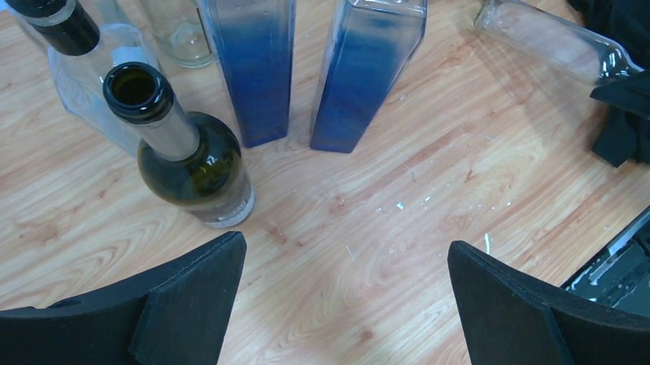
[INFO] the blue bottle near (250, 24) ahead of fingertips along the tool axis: 16.0 cm
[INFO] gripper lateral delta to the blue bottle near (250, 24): left: 6.8 cm
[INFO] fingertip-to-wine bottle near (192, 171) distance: 14.4 cm
